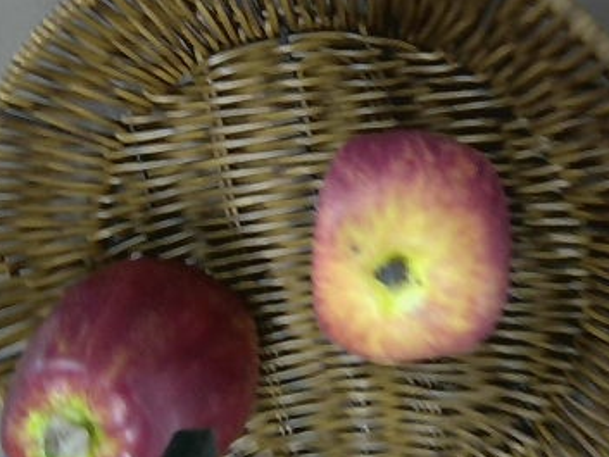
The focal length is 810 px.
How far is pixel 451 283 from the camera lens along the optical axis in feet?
0.76

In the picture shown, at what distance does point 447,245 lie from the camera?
22.8 cm

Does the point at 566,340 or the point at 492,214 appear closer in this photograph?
the point at 492,214

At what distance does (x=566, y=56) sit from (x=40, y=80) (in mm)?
171

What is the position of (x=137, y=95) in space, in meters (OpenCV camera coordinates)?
(-0.058, -0.046, 0.286)

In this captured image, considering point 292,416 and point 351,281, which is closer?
point 351,281

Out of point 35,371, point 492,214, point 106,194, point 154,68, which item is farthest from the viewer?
point 106,194

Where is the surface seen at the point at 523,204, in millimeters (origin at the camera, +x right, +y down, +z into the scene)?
(76, -8, 274)

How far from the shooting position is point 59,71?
273mm

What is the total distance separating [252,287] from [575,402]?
0.408 ft

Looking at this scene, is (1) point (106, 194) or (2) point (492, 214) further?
(1) point (106, 194)

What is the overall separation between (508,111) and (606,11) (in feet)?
0.15

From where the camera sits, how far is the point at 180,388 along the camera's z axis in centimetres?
25.5

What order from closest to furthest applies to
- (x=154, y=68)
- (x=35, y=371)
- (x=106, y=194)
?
(x=35, y=371) → (x=154, y=68) → (x=106, y=194)

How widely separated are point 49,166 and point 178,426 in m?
0.10

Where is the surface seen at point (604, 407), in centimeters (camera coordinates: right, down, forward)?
(10.6, 6.4, 28.0)

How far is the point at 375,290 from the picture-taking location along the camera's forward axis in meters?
0.23

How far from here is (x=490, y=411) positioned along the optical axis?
0.30 meters

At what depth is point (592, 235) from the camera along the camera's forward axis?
0.27 metres

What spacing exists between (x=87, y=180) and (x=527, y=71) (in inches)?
6.30

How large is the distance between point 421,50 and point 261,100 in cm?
5.8

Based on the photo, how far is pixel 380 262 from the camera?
231 mm

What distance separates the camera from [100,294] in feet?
0.87
